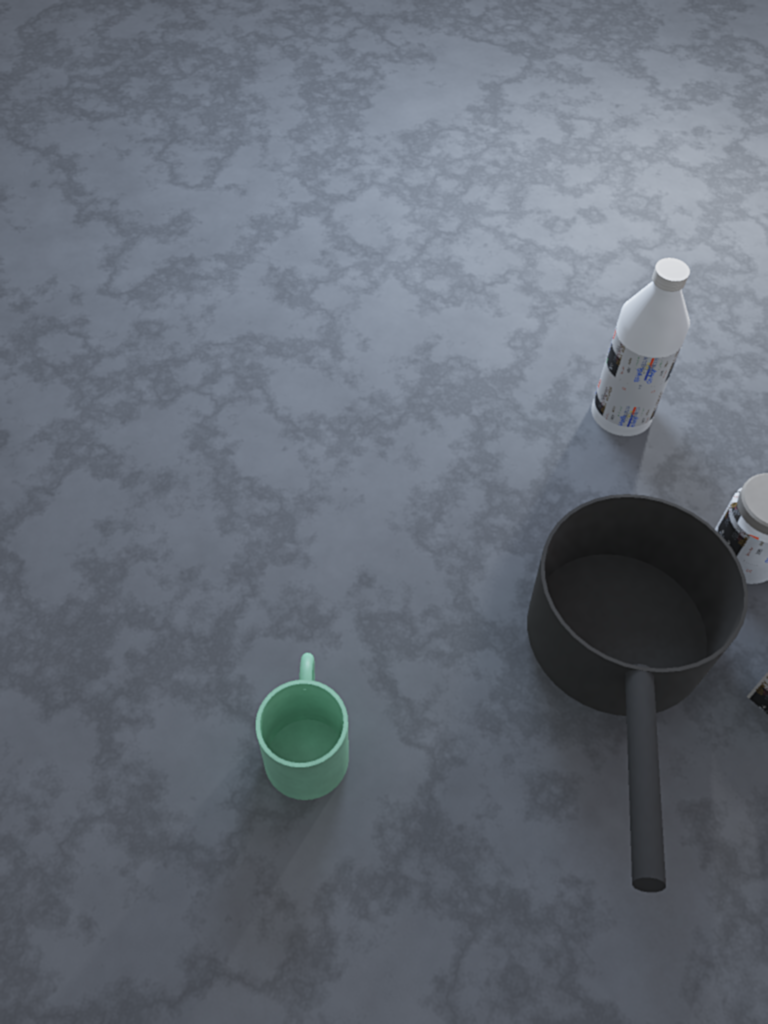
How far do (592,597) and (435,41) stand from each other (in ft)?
3.18

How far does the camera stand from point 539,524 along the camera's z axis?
912mm

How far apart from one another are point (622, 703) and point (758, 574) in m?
0.20

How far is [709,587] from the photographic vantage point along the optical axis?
2.722 feet

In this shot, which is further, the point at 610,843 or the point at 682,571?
the point at 682,571

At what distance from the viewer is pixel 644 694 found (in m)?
0.71

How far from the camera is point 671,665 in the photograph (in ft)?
2.71

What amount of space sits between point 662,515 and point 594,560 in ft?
0.28

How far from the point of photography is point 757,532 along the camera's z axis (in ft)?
2.68

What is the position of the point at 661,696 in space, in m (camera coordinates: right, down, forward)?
(0.228, 0.152, 0.766)

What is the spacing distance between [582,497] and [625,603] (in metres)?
0.12

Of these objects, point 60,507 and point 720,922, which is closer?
point 720,922

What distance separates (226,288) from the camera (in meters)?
1.09

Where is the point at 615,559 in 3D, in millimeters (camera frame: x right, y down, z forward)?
(220, 45, 886)

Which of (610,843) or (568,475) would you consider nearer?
(610,843)

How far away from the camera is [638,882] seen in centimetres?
61.2

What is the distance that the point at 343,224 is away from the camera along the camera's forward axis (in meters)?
1.16
